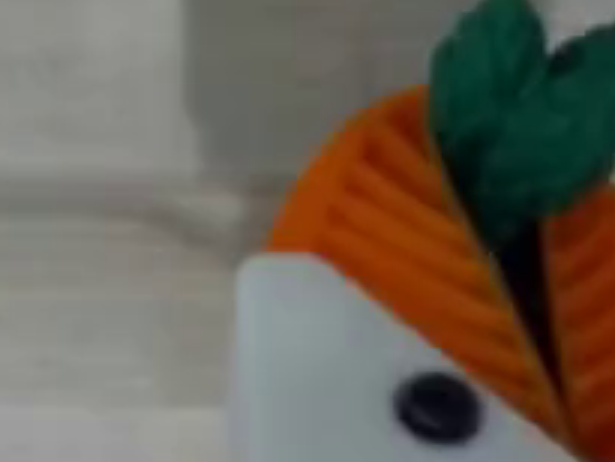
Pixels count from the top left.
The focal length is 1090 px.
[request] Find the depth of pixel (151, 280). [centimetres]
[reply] 36.2 cm
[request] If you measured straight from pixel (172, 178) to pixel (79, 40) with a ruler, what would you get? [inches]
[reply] 2.1 in
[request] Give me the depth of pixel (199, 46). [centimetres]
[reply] 33.6 cm
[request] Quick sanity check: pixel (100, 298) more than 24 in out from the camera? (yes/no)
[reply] no
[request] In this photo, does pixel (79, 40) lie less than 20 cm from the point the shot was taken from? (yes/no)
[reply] no
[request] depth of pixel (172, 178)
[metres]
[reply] 0.350 m
